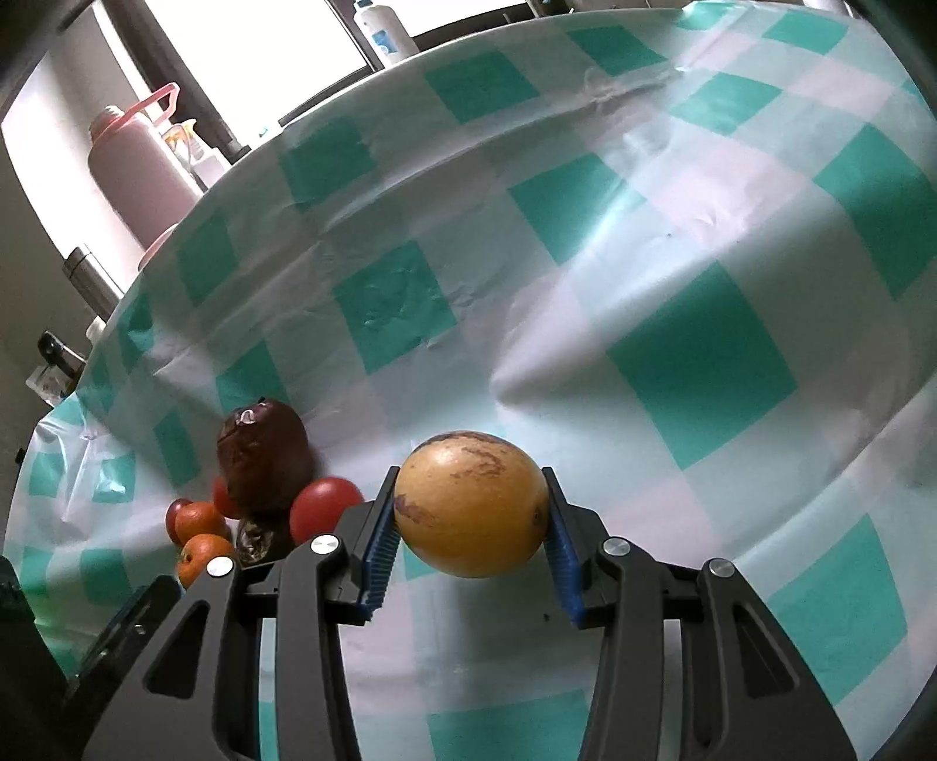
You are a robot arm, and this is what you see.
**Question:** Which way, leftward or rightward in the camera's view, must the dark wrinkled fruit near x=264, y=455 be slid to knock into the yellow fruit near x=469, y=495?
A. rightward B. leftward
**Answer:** A

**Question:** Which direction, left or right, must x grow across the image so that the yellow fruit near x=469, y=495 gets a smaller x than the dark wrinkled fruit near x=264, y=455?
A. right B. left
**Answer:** B

